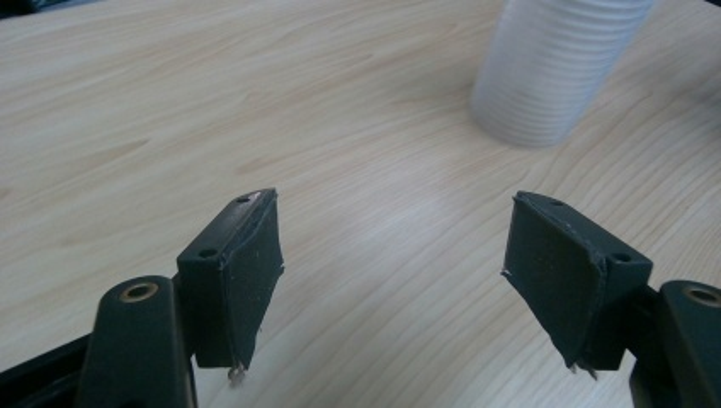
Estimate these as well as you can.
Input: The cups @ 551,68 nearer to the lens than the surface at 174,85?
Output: yes
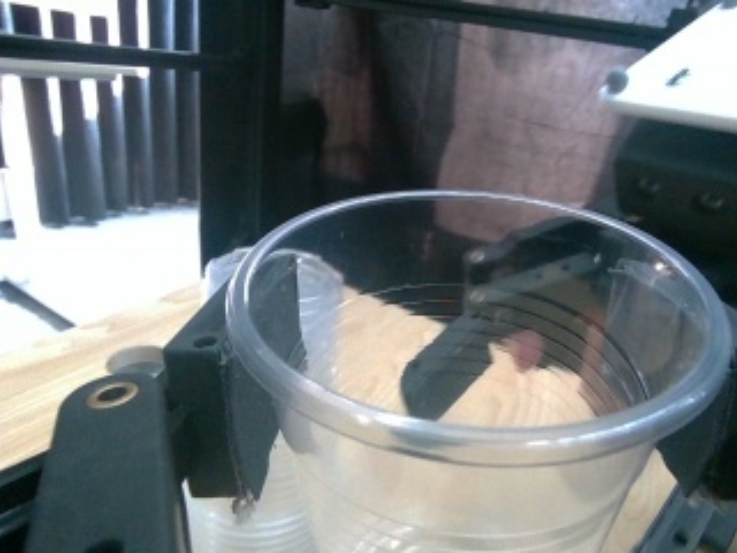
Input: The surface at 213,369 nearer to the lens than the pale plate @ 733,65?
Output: yes
